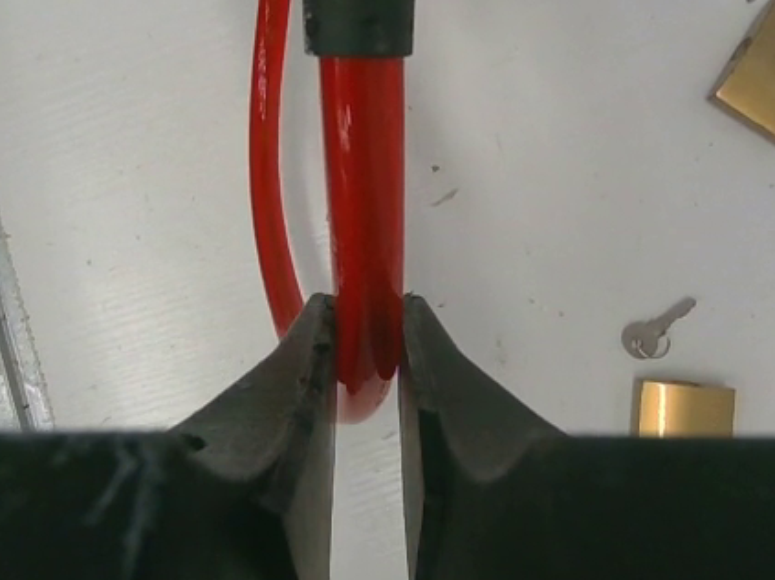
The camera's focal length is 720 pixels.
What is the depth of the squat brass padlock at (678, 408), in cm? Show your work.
Real span: about 4.7 cm
Opposite edges: (638, 408), (733, 408)
Span in the image = 733 - 638 = 95 px
Depth = focal length * real span / span in the image = 720 * 4.7 / 95 = 35.6 cm
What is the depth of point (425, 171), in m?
0.380
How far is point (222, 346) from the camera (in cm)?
37.5
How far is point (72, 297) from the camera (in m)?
0.377
